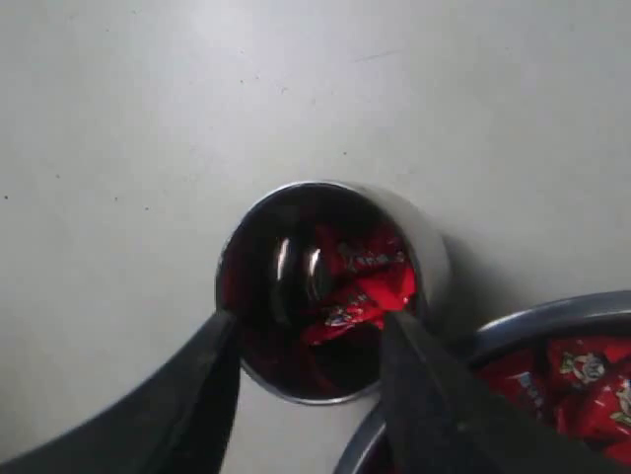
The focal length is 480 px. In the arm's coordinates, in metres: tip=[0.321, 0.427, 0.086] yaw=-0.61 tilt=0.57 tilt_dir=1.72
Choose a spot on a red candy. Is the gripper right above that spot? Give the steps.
Red candy: pixel (364, 284)
Going straight down, the gripper lands at: (379, 310)
Gap right in the image ≈ -0.007 m
Gap up in the image ≈ 0.008 m
Image right, in the arm's axes = (cos(yaw), sin(yaw)) = (cos(-0.61), sin(-0.61)) = (0.820, -0.573)
Image up, in the arm's axes = (-sin(yaw), cos(yaw)) = (0.573, 0.820)
Move = gap right × image right + gap up × image up = -0.007 × (0.820, -0.573) + 0.008 × (0.573, 0.820) = (-0.001, 0.011) m
Target = tip + move = (0.321, 0.427) + (-0.001, 0.011) = (0.320, 0.438) m
Distance to move = √((-0.001)² + 0.011²) = 0.011 m
Lined up (within 0.02 m)? 0.011 < 0.02, so yes
